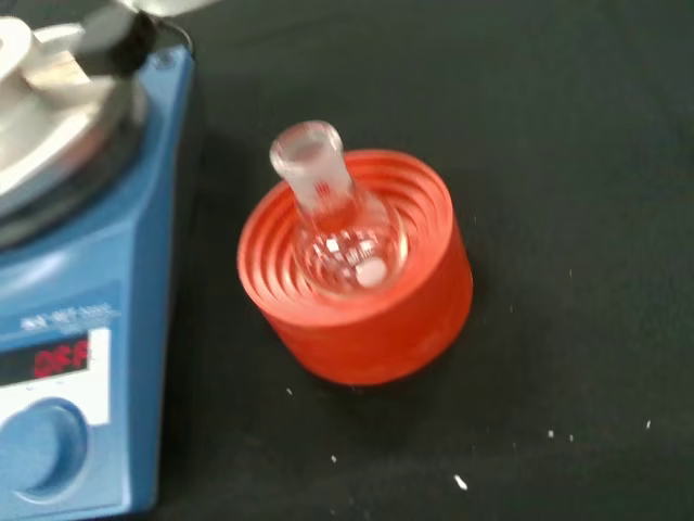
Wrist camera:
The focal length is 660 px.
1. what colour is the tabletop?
black or very dark grey
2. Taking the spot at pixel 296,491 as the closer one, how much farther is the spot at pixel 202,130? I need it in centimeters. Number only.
15.3
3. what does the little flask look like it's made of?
it looks like it's made of clear glass.
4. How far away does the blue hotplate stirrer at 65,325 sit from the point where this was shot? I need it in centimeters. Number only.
28.2
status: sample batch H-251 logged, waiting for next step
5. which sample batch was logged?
the batch that was logged is H-251.
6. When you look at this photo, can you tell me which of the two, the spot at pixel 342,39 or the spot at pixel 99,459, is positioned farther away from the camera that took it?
spot at pixel 342,39
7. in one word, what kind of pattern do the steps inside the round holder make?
rings
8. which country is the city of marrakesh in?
marrakesh is in morocco.
